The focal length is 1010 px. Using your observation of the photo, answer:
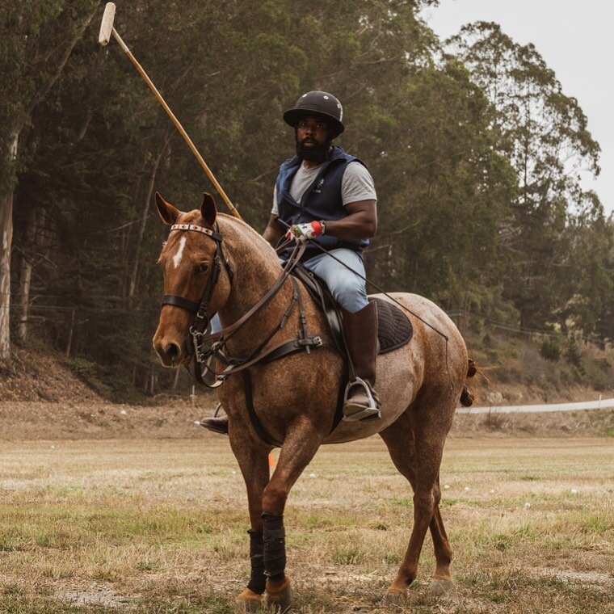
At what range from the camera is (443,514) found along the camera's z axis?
1198 centimetres

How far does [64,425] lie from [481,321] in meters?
44.9

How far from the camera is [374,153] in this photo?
50.1 meters

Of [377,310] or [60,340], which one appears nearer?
[377,310]

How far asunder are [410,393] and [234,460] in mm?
13888

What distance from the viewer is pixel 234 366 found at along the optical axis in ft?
21.7

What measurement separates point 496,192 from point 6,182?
3387 cm

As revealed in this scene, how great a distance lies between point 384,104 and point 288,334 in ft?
147

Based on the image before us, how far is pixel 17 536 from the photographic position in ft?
30.4

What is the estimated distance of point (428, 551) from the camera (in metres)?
9.46

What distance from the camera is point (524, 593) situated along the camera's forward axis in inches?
287

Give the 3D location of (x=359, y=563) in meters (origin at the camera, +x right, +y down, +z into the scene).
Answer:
(0.45, 2.19, 8.61)

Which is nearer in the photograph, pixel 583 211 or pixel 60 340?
pixel 60 340

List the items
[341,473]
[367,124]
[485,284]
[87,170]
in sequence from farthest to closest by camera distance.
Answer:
[485,284]
[367,124]
[87,170]
[341,473]

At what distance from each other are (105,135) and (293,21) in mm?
11120

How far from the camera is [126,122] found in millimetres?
35562

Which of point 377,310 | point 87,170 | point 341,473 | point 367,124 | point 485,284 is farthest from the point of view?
point 485,284

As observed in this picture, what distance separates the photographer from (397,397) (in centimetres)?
772

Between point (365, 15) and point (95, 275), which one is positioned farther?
point (365, 15)

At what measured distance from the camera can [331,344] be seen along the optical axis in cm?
702

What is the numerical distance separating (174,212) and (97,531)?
4.39 metres

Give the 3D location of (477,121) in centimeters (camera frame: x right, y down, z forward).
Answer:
(966, -1053, 5734)

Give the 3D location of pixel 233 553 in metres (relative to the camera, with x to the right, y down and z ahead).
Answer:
(-0.64, 2.14, 8.77)
